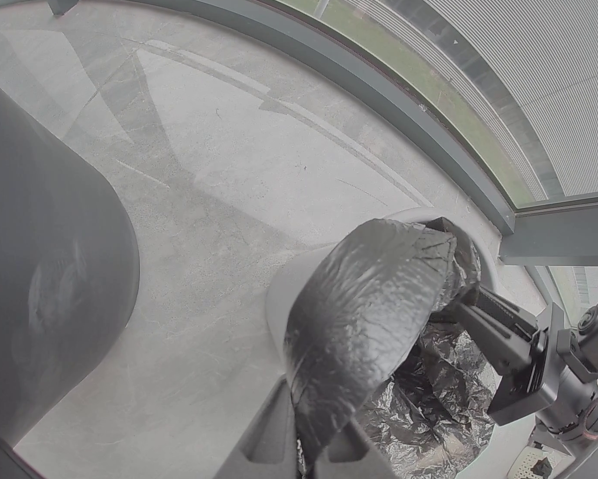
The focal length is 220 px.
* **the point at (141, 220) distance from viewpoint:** 28.8 cm
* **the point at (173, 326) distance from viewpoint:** 29.0 cm
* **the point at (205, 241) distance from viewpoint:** 31.4 cm
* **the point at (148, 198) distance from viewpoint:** 29.2 cm
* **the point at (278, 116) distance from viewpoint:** 35.1 cm
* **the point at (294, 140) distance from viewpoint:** 35.8 cm
